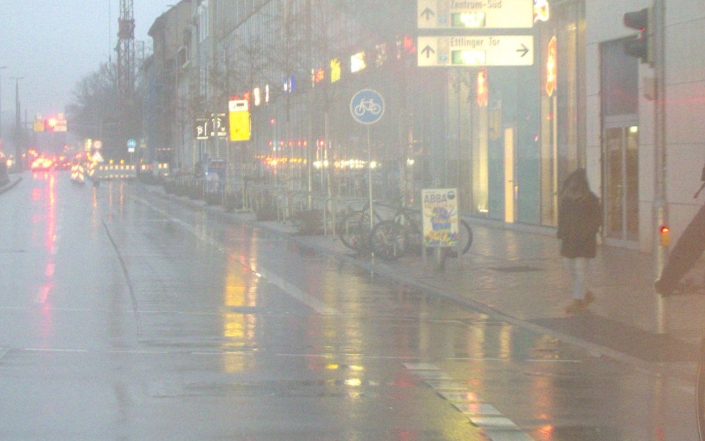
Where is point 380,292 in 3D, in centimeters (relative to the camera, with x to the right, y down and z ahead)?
(43, 108, 3028)

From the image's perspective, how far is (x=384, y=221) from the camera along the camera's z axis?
3759cm

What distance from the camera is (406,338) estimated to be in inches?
1189

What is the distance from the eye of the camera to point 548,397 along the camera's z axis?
3003 cm

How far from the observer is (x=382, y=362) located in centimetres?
3498

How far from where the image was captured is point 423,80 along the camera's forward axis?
34.6m

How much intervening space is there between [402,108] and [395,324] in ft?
12.4

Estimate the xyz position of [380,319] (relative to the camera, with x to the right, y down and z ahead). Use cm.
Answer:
(43, 148, 3013)

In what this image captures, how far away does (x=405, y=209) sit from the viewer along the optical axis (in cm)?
3020

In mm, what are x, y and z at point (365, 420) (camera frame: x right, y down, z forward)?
(224, 3475, 34922)

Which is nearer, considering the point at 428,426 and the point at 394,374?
the point at 428,426

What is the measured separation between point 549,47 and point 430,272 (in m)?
3.83

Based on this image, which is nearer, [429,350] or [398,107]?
[429,350]

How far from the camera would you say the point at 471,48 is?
3000 centimetres

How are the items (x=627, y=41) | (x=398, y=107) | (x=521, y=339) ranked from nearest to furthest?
(x=627, y=41)
(x=398, y=107)
(x=521, y=339)

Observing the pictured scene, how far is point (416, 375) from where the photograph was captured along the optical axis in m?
30.1

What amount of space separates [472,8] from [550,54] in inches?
53.0

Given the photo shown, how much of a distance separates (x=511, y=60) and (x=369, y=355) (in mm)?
7140

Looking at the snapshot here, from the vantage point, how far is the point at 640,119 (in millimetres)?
29947

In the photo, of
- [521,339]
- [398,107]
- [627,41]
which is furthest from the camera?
[521,339]

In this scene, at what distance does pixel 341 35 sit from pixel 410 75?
17.4ft

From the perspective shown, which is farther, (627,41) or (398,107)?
(398,107)

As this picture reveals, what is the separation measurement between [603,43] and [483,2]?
6.33 metres
